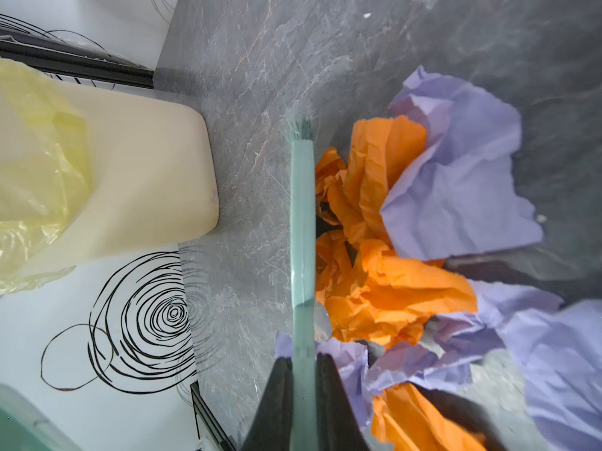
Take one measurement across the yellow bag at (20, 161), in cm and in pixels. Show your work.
True size ≈ 23.8 cm
Edges: (20, 63), (20, 289)
Size in the image = 289 − 63 = 226 px
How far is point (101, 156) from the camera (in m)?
0.27
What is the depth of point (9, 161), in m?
0.22
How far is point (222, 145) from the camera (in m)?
0.33
